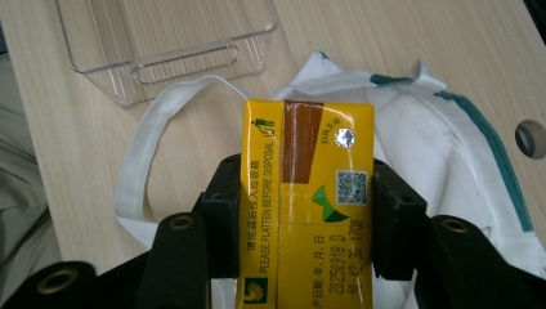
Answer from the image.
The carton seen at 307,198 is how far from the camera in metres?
Maybe 0.07 meters.
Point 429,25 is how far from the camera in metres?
Maybe 0.34 meters.
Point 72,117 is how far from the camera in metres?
Maybe 0.26 meters.
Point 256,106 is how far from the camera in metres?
Maybe 0.07 meters.
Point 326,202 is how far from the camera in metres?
Maybe 0.07 meters.
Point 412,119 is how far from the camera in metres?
Maybe 0.26 meters.
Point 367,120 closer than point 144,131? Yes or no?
yes
